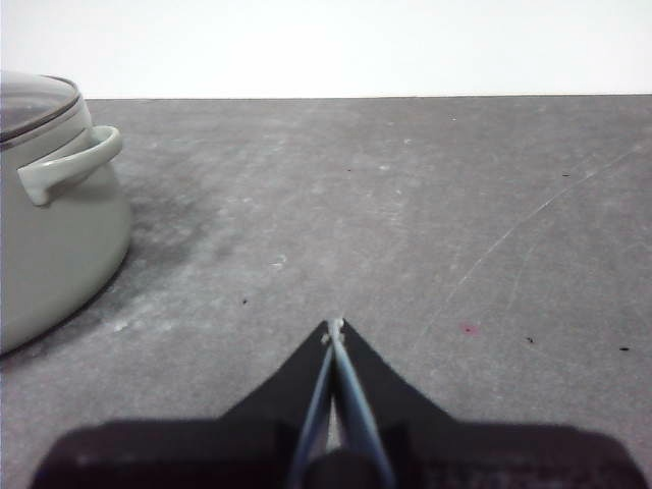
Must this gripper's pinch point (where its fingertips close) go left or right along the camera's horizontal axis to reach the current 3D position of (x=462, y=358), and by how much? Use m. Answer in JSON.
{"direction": "right", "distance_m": 0.077}

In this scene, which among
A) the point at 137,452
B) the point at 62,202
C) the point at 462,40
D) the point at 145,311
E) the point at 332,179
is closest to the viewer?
the point at 137,452

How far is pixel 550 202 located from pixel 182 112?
0.59m

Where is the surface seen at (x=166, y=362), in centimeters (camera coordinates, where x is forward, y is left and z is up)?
(29.4, 10.7, -7.6)

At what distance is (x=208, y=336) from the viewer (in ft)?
1.02

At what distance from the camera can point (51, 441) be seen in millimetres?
250

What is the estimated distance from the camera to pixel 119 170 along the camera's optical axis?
0.57 m

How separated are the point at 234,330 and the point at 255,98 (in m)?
0.59

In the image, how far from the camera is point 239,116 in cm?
72.2

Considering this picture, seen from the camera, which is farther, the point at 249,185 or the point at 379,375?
the point at 249,185

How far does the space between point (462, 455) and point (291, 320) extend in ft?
0.89

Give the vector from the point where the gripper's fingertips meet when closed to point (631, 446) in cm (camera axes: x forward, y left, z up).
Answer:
(8.9, -14.4, -7.3)

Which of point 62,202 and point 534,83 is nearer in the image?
point 62,202

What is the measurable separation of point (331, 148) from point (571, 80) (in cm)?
38.3

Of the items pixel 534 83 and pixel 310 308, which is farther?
pixel 534 83

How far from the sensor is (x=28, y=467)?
0.781 ft

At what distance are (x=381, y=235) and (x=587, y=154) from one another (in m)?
0.27

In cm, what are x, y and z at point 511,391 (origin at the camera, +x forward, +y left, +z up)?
(25.5, -9.8, -8.2)

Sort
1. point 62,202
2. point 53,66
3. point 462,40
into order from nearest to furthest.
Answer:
point 62,202, point 462,40, point 53,66

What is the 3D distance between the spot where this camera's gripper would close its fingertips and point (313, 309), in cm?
19.4

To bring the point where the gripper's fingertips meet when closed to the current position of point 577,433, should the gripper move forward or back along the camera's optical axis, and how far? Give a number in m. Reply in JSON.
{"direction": "back", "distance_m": 0.077}

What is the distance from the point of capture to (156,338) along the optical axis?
312 millimetres

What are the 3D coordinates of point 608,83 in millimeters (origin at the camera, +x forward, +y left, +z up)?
(668, -398, 232)

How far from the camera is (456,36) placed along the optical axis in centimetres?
68.2

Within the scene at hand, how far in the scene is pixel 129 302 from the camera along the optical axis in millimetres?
348

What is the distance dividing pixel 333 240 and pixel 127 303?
0.17 meters

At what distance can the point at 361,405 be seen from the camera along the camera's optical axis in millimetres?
85
